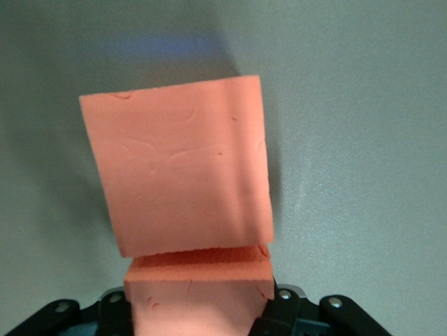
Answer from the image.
Question: Length of the straight line joining the spot at pixel (301, 53) and the orange block at (198, 291)? Report lengths in inches. Roughly is fine.
Answer: Straight line: 5 inches.

Question: Could you check if the orange block at (198, 291) is closer to the camera than 2.1 inches?
Answer: No.

Question: Distance of the spot at pixel (130, 67) from the lens? Report lengths in inches. Roughly is fine.
Answer: It's 6 inches away.

Question: Tell me if the spot at pixel (334, 191) is nearer to the camera than 10 inches.
Answer: Yes.

Question: Less than 10 inches between the lens and the spot at pixel (2, 259)?
Answer: Yes.

Question: Say the depth of the spot at pixel (324, 104). Report lengths in inches. Roughly is fine.
Answer: Its depth is about 6 inches.

